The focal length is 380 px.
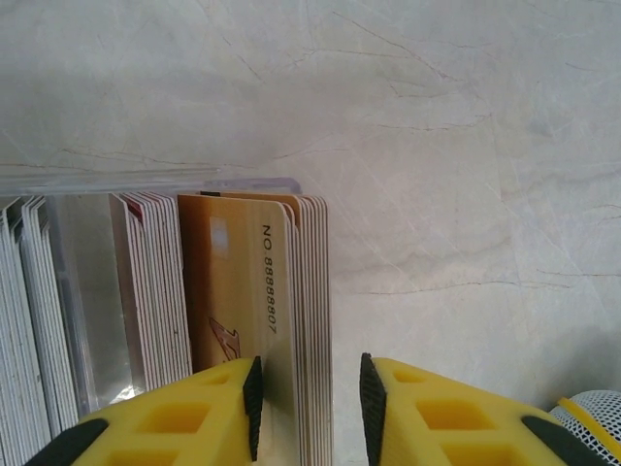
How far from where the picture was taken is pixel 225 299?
0.108m

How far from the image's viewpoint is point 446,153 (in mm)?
172

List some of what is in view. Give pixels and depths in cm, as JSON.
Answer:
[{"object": "outermost tan cards", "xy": [244, 282], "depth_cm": 9.9}]

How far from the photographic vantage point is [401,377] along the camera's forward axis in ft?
0.255

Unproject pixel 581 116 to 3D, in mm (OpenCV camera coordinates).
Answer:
(131, -56, 180)

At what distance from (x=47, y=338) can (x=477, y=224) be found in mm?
174

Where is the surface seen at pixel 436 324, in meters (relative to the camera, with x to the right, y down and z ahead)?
(0.064, 0.044, 0.187)

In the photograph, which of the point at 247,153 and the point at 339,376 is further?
the point at 339,376

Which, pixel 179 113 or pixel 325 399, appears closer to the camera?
pixel 325 399

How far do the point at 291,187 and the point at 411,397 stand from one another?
0.356 ft

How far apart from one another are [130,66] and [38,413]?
120 millimetres

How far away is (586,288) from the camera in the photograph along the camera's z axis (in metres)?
0.198

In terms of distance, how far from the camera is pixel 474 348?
0.634 feet

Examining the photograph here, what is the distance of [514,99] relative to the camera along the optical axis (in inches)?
6.79

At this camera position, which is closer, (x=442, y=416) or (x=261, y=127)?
(x=442, y=416)

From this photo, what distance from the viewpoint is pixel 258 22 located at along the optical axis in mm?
149

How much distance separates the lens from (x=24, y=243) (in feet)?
0.317

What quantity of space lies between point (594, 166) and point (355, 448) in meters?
0.184
